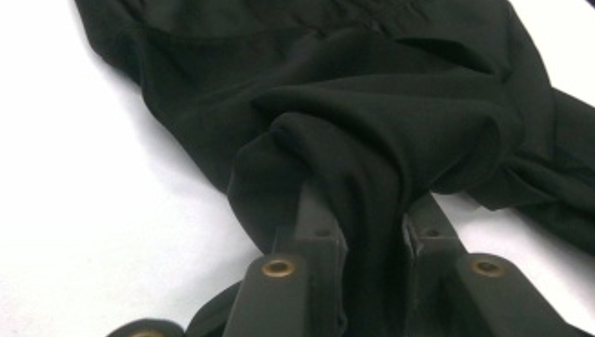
Depth estimate for the cloth located at [364, 190], please. [cm] Tell me briefly.
Approximately 9.2 cm.

Given 20 cm, is the spot at [373, 128] nearer the camera than that?
Yes.

How far does the camera sit from the spot at [215, 208], in cm? Tell me briefly.
Around 17.5 cm.

For this image, determine the depth of the spot at [568, 234]. [cm] Answer in a sentence.
The spot at [568, 234] sits about 20.8 cm away.

Compute the norm of the vector from the cloth located at [364, 190] to the spot at [559, 113]. [cm] Tell me briefly.
21.8 cm

